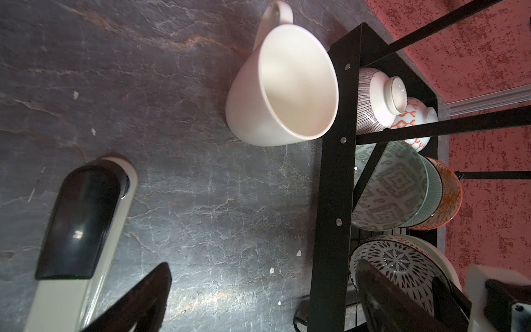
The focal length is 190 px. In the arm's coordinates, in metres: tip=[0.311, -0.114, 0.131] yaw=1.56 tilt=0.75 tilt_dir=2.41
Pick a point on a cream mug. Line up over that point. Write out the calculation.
Cream mug: pixel (287, 86)
Going straight down, the gripper lands at: (200, 224)
Error right in the picture: about 0.072 m
Error up in the picture: about 0.135 m
Picture right, in the arm's axes = (cos(yaw), sin(yaw)) = (cos(1.56), sin(1.56)) = (0.011, 1.000)
Picture up, in the arm's axes = (-sin(yaw), cos(yaw)) = (-1.000, 0.011)
Move = error right * picture right + error up * picture up = 0.072 * (0.011, 1.000) + 0.135 * (-1.000, 0.011) = (-0.134, 0.073) m
Target = tip + move = (0.311, -0.114) + (-0.134, 0.073) = (0.177, -0.041) m
Length of the move = sqrt((-0.134)^2 + 0.073^2) = 0.153 m
Lined up to begin with (within 0.02 m)? 0.153 >= 0.02, so no
